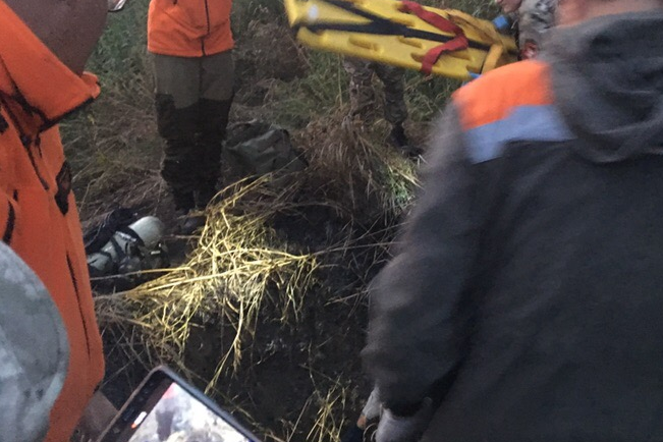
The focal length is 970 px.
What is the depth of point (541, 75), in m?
1.806
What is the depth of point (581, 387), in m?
1.792
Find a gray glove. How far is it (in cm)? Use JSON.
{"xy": [400, 438], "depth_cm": 200.0}
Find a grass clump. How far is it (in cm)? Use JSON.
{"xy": [214, 289], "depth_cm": 330.2}
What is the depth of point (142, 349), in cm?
320.1
